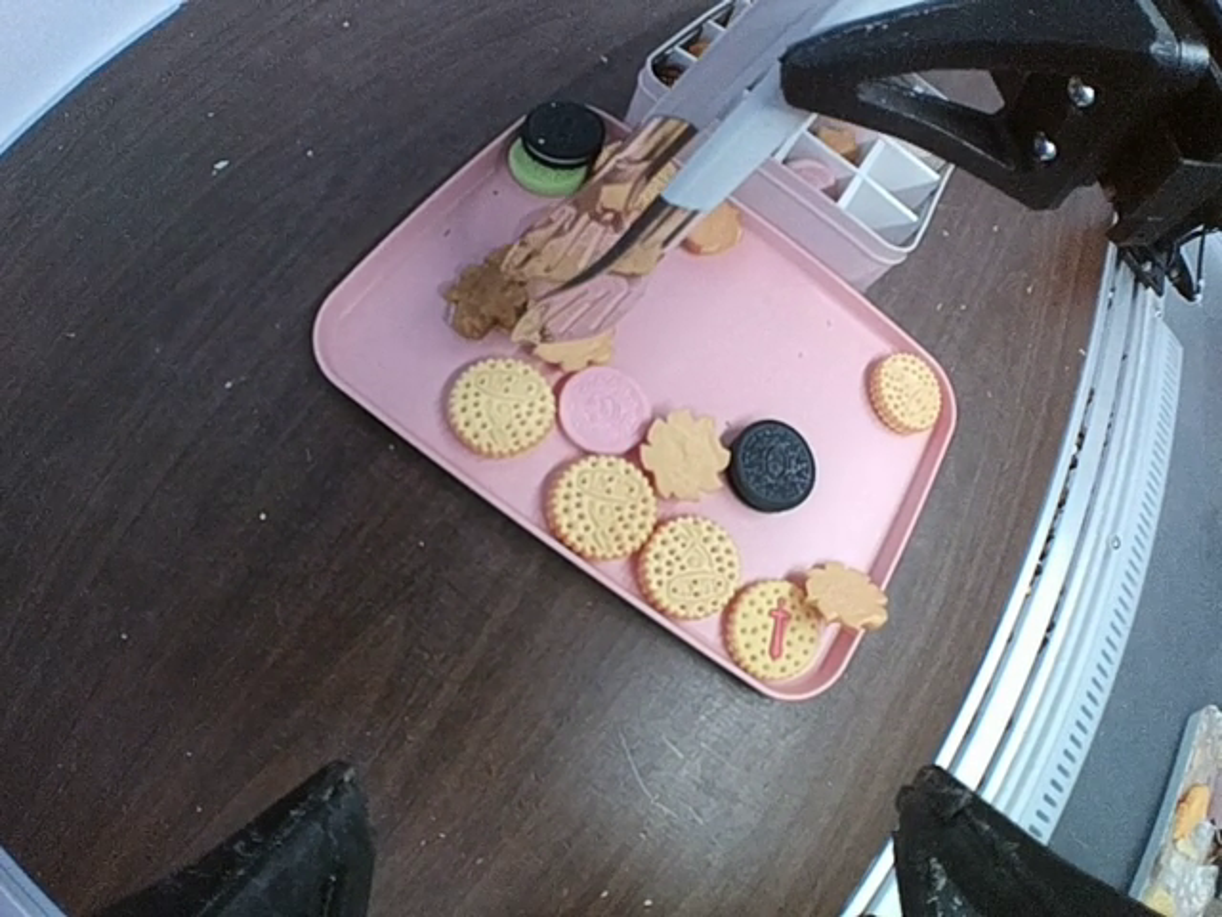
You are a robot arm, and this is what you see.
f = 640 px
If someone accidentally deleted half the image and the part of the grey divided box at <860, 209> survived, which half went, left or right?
left
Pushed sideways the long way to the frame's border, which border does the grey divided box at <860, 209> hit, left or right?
left
